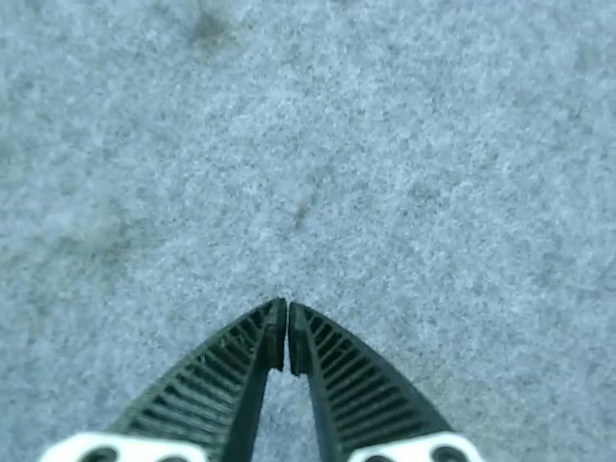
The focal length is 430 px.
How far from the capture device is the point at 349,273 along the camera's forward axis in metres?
0.143

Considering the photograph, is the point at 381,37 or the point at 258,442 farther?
the point at 381,37

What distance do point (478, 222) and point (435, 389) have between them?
0.184ft

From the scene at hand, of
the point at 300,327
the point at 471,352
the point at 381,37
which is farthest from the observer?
the point at 381,37

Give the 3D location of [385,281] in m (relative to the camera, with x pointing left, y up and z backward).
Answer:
(-0.022, -0.017, -0.142)

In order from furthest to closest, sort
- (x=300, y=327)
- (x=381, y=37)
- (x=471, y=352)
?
(x=381, y=37) > (x=471, y=352) > (x=300, y=327)

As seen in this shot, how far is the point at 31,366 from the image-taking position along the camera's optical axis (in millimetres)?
137

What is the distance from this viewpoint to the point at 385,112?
0.509 feet

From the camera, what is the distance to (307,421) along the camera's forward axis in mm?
133

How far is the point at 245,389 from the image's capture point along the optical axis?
0.092 meters

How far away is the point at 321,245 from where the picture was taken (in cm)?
14.5

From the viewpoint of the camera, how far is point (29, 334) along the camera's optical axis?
0.139 meters

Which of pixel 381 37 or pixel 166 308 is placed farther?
pixel 381 37

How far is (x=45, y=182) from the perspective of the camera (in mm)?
150

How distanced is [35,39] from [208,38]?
2.57 inches

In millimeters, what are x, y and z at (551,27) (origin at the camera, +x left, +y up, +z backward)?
(-87, 76, -162)

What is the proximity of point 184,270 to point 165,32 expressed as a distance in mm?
90

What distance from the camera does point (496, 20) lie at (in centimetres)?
16.3

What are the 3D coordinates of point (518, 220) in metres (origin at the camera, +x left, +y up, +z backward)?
(-0.067, 0.003, -0.146)

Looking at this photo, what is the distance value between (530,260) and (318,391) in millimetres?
90

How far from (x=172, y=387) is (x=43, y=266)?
8.3cm

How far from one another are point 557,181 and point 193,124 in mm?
128
